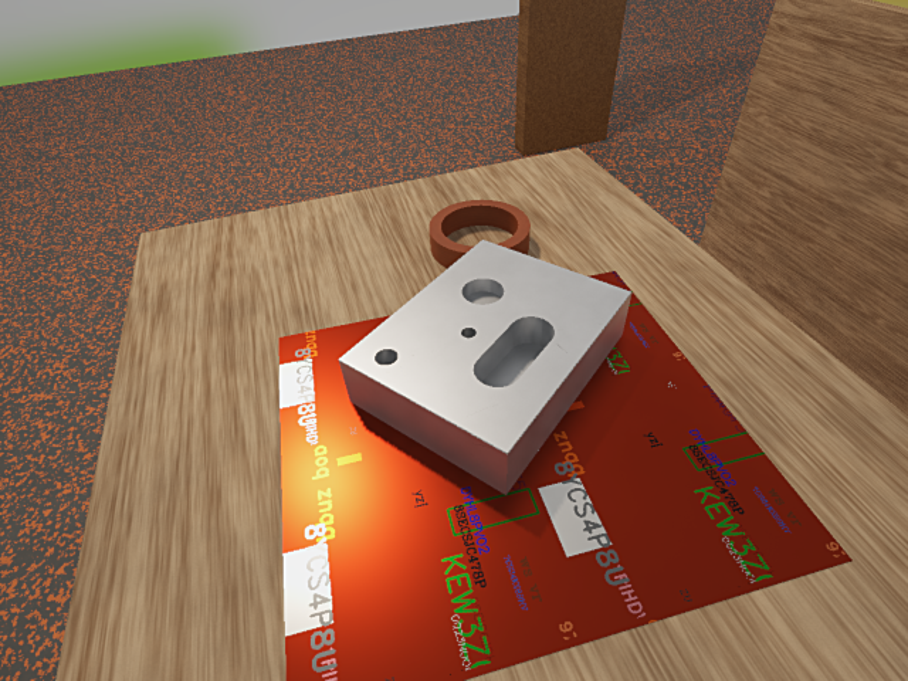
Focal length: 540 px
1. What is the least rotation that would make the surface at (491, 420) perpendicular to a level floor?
90 deg
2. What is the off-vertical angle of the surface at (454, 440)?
0 deg
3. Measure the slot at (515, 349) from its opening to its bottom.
1 inch
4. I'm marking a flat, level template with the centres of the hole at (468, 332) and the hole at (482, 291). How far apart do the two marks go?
2 inches
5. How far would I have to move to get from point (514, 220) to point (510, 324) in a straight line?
7 inches
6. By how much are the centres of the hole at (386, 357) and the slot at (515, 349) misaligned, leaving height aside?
3 inches
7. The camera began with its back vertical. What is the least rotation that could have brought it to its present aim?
43 deg
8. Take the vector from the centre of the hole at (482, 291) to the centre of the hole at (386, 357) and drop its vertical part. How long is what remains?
4 inches
